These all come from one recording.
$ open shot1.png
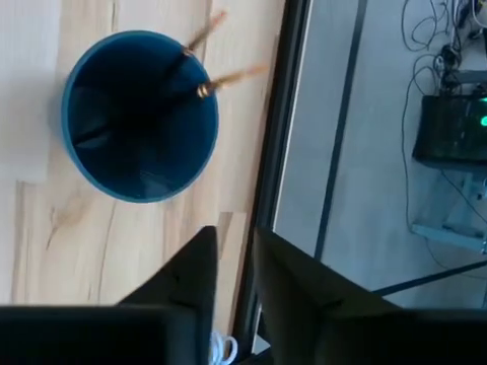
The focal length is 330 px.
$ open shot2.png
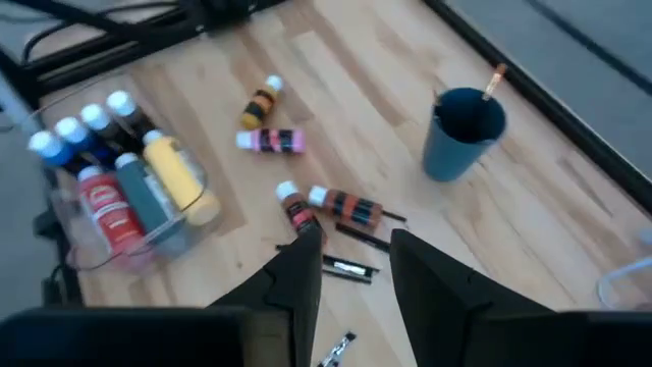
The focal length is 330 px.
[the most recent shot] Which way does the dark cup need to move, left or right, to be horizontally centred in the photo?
left
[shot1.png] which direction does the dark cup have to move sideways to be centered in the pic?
right
